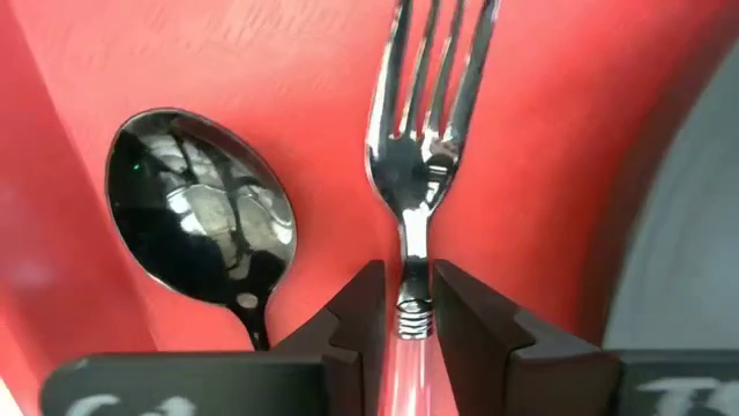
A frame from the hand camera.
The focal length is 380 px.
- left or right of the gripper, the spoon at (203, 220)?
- left
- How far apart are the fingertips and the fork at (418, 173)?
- around 3.2 centimetres
